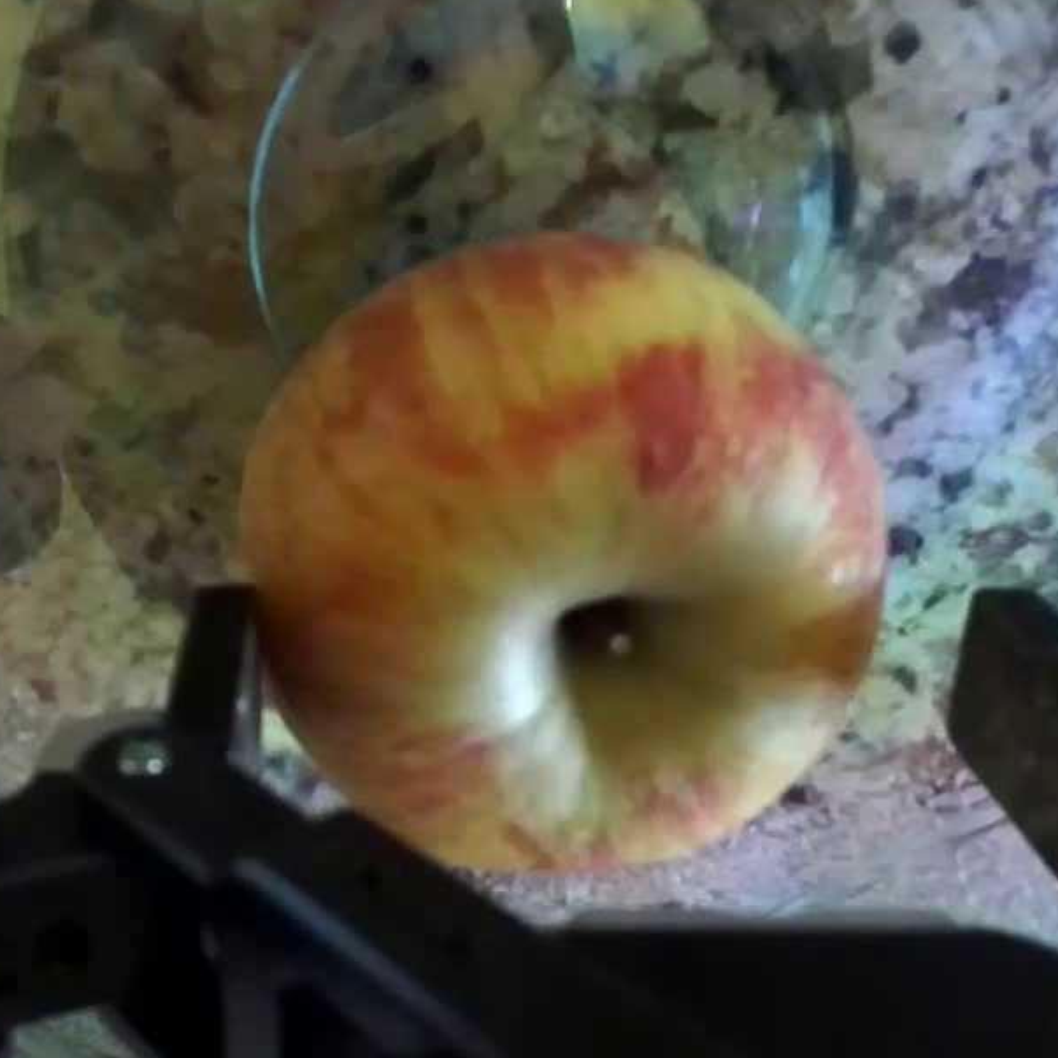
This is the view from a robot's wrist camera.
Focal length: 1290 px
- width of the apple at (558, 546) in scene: 7.3cm.
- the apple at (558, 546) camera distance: 13.6cm.
